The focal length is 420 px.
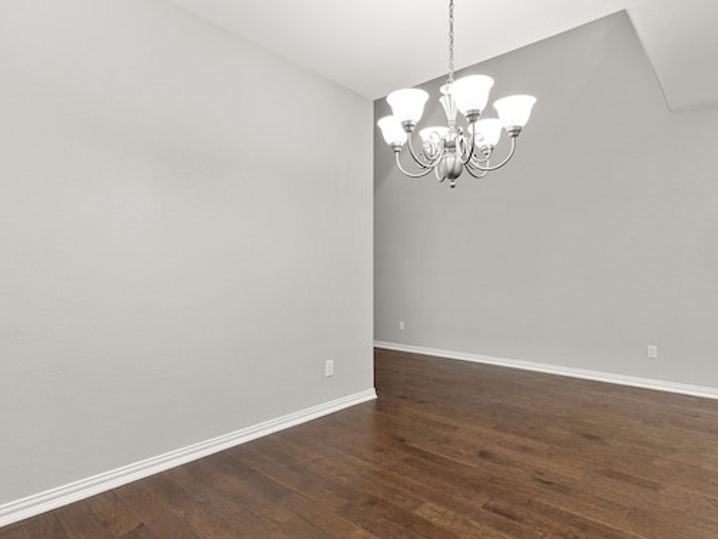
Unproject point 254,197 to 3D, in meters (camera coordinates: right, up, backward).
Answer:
(-0.72, 0.50, -2.93)

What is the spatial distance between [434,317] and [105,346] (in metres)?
4.17

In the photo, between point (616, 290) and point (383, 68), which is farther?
point (616, 290)

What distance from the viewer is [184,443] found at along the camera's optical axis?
101 inches

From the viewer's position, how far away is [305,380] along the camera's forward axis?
10.7ft

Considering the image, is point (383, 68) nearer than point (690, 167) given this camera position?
Yes

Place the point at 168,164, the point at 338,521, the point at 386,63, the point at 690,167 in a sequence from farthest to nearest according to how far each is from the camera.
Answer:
the point at 690,167, the point at 386,63, the point at 168,164, the point at 338,521

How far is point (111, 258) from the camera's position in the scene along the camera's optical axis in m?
2.28

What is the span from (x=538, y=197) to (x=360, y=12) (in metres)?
3.13

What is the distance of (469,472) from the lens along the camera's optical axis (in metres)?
2.35

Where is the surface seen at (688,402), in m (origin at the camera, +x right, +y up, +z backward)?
(2.91, -1.17, -3.55)

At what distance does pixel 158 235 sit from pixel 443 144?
168cm

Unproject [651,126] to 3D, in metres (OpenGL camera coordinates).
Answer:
(2.86, 1.39, -3.98)

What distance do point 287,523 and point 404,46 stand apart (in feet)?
9.63

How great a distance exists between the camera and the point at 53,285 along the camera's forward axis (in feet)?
6.88

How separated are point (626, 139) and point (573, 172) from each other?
0.57 m

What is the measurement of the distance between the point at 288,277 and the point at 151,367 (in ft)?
3.62

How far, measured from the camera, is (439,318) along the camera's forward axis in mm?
5629

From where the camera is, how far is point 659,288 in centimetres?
397

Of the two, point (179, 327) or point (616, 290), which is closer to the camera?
point (179, 327)

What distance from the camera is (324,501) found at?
209cm

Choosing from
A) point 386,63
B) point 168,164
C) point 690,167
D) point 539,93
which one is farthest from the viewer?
point 539,93

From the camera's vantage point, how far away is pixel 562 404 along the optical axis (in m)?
3.53
